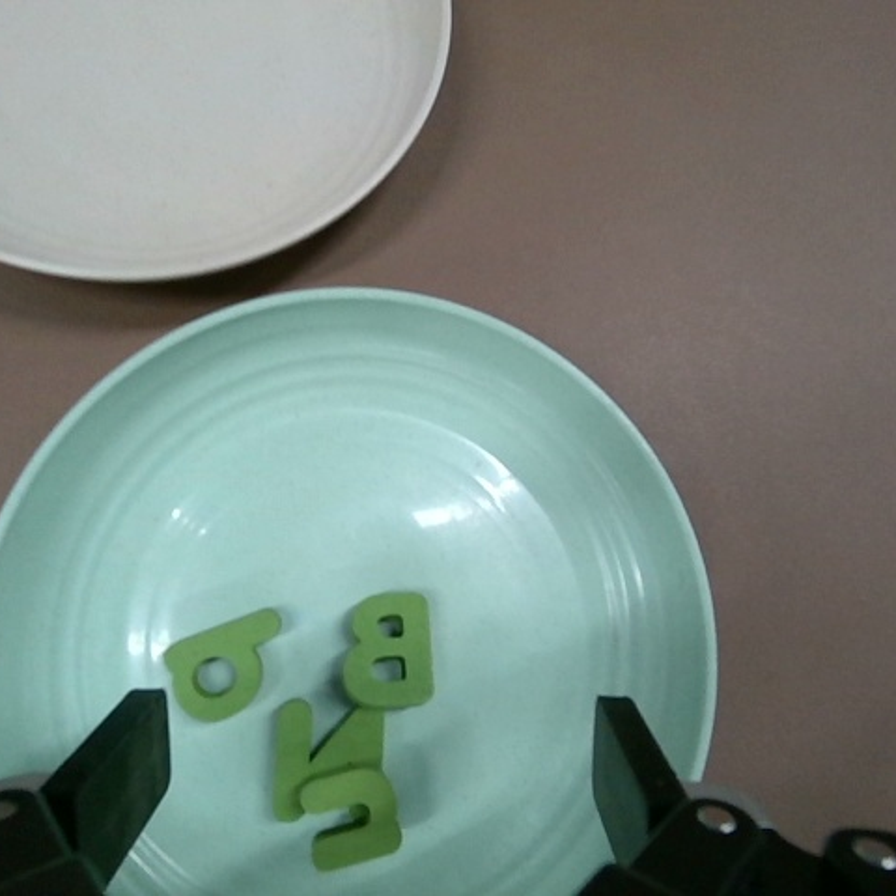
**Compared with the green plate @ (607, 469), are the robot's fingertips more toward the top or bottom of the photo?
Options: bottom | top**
bottom

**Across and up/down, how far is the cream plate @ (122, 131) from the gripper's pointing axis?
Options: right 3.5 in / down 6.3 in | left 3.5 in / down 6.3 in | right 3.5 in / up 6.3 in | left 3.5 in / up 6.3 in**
left 3.5 in / up 6.3 in

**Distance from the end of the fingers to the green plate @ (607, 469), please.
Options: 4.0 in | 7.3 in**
4.0 in

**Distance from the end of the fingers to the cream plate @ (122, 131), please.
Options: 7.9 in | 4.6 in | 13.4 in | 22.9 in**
7.9 in

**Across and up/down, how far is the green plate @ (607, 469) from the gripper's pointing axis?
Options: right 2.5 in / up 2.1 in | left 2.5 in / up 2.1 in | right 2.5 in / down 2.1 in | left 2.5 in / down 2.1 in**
right 2.5 in / up 2.1 in

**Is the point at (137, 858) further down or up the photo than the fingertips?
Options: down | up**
down

